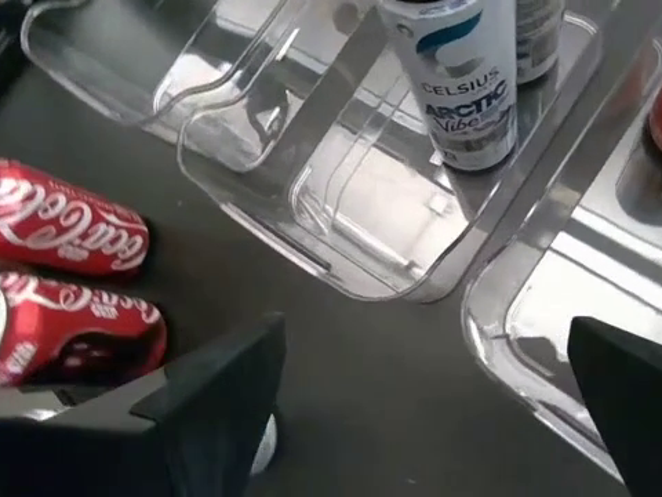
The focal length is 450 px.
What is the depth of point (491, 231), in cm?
29.6
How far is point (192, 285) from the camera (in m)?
0.35
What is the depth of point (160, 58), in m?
0.42
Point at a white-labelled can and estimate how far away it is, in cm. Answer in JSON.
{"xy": [530, 55], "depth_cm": 27.7}
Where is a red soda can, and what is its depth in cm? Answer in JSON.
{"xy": [36, 332], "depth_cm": 24.7}
